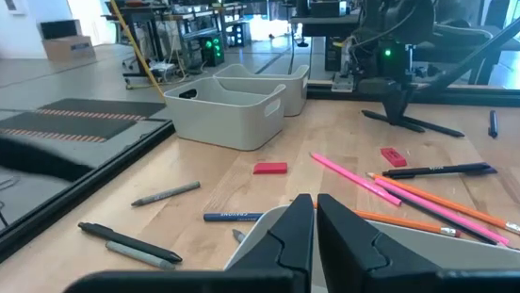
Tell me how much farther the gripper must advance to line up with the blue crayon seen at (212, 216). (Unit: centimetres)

21.2 centimetres

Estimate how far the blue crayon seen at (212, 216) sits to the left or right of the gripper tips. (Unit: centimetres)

left by 9.7 centimetres

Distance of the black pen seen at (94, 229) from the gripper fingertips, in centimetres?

32.2 centimetres

